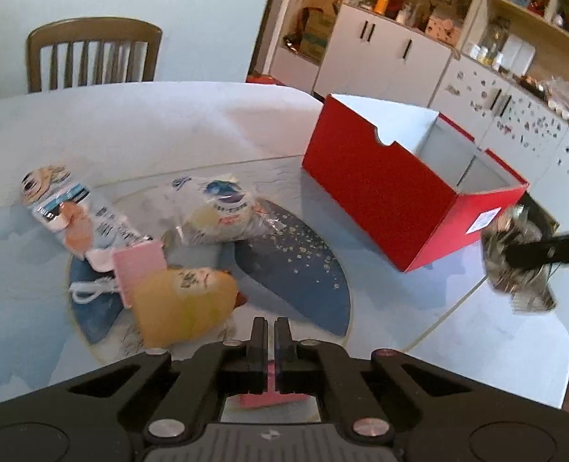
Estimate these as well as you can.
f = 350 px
Where in the image can you see the wooden chair? Answer: <93, 55>
Of the two, the surface at <450, 381> and the surface at <62, 60>, which is closest to the camera? Reply in plain English. Answer: The surface at <450, 381> is closer.
